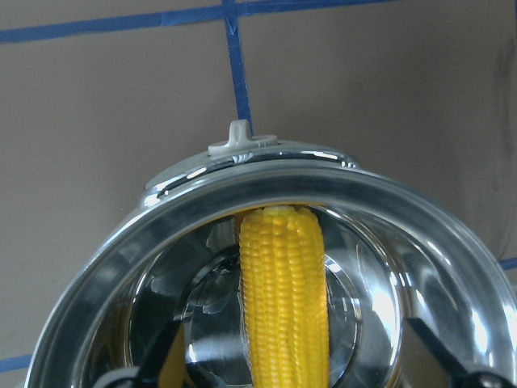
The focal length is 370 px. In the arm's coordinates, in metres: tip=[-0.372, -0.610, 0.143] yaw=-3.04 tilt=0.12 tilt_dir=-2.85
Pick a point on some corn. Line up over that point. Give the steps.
Corn: at (283, 266)
Spot straight below the gripper: (272, 290)
Gap right in the image ≈ 0.006 m
Gap up in the image ≈ 0.015 m
Image right, in the arm's axes = (cos(yaw), sin(yaw)) = (cos(-3.04), sin(-3.04)) = (-0.995, -0.101)
Image up, in the arm's axes = (-sin(yaw), cos(yaw)) = (0.101, -0.995)
Move = gap right · image right + gap up · image up = 0.006 · (-0.995, -0.101) + 0.015 · (0.101, -0.995) = (-0.004, -0.016) m
New position = tip + move = (-0.372, -0.610) + (-0.004, -0.016) = (-0.376, -0.626) m
Distance to move = √((-0.004)² + (-0.016)²) = 0.016 m
Lined up to begin with (within 0.02 m)? 0.016 < 0.02, so yes
